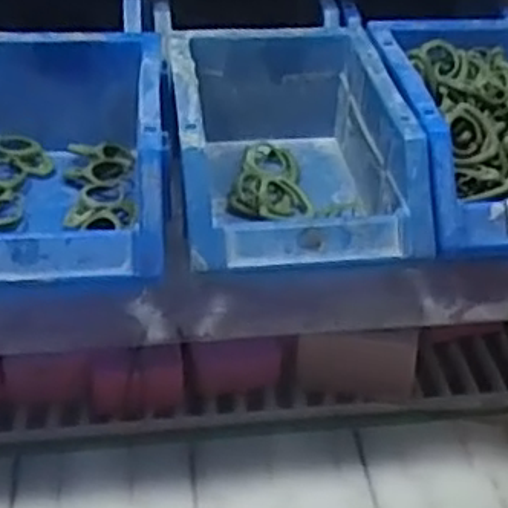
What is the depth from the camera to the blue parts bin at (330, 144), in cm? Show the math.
Opposite edges: (180, 151), (427, 151)
Real size parallel to the image plane ≈ 13.8 cm
Apparent size = 427 − 180 = 247 px
Focal length ≈ 900 px
Distance from the camera = focal length × real size / apparent size = 900 × 13.8 / 247 = 50.3 cm
